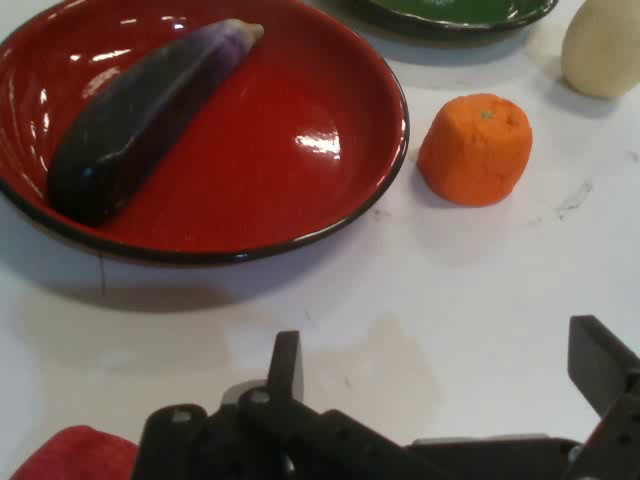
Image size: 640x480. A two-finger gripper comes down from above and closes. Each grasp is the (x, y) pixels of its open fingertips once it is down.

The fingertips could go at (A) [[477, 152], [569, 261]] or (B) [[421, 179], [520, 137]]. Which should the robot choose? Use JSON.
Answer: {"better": "B", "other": "finger_hits_object"}

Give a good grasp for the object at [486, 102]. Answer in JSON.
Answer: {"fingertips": [[403, 157], [535, 156]]}

